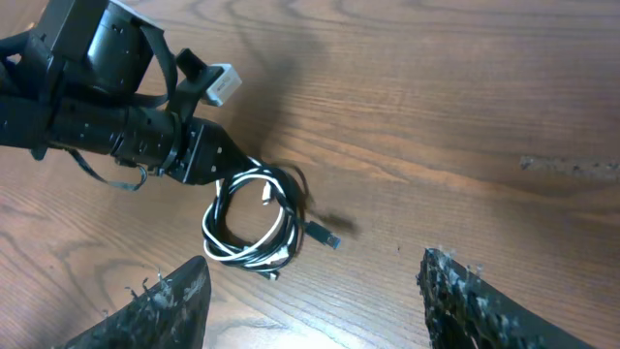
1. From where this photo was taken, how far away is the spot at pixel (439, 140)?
33.9 centimetres
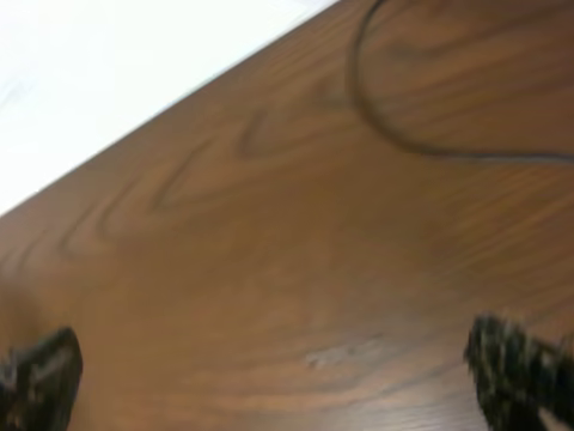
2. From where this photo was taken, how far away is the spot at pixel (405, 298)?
31.7 centimetres
